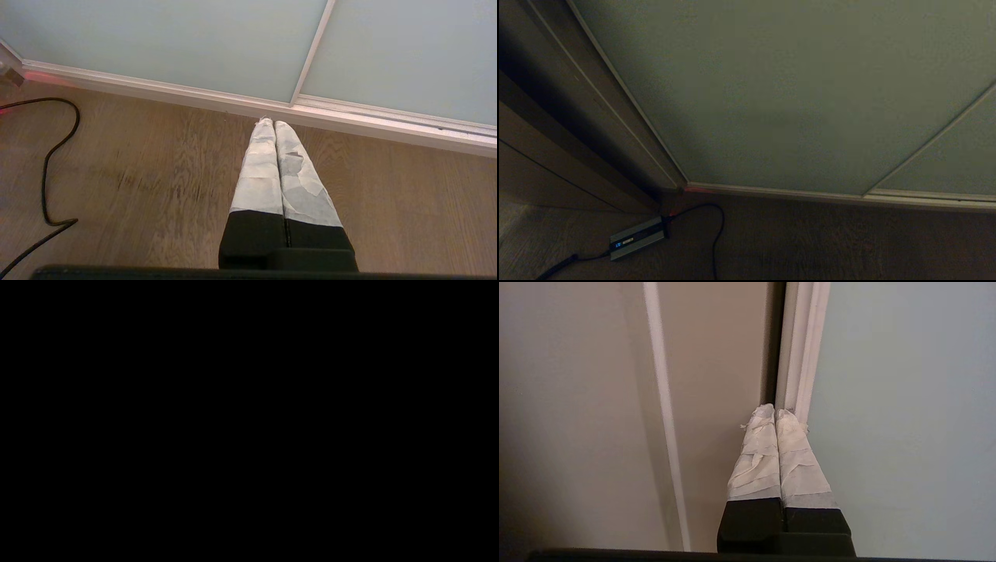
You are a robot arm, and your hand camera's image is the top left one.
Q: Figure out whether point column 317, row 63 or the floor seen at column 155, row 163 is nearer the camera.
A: point column 317, row 63
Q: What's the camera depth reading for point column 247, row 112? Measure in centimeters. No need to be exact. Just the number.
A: 83
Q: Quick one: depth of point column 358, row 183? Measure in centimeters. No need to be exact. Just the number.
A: 78
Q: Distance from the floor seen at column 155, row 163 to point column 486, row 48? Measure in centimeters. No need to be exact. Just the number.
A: 86
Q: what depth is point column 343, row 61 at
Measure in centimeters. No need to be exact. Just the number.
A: 58
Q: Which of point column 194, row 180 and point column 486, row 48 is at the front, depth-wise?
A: point column 486, row 48
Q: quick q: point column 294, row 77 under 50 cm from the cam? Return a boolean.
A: false
